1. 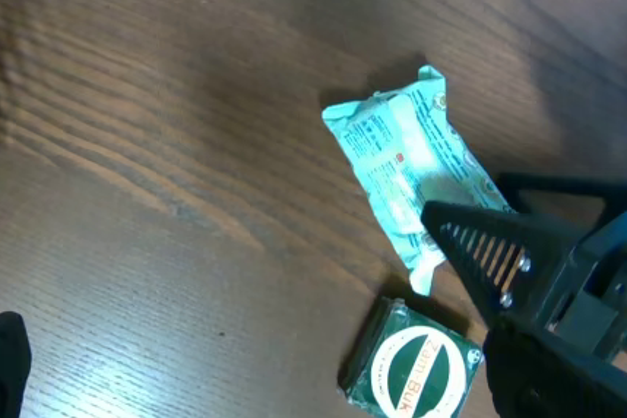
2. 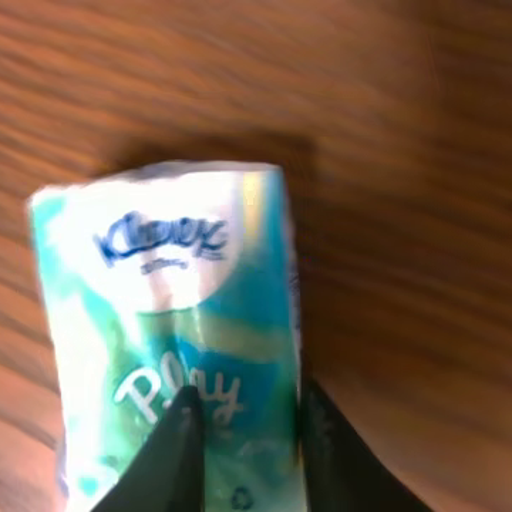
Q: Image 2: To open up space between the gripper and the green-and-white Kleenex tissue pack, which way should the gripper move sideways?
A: Right.
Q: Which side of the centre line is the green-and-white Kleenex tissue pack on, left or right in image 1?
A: Right.
